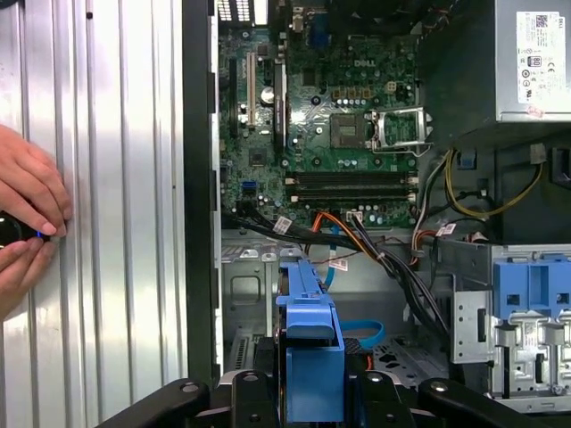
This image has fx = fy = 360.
sensor-to-point (379, 303) distance (cm): 45.7
sensor-to-point (514, 344) distance (cm): 29.5
sensor-to-point (359, 408) distance (cm): 10.6
sensor-to-point (232, 312) distance (cm): 44.1
sensor-to-point (224, 210) distance (cm): 42.2
sensor-to-point (330, 408) distance (cm): 12.7
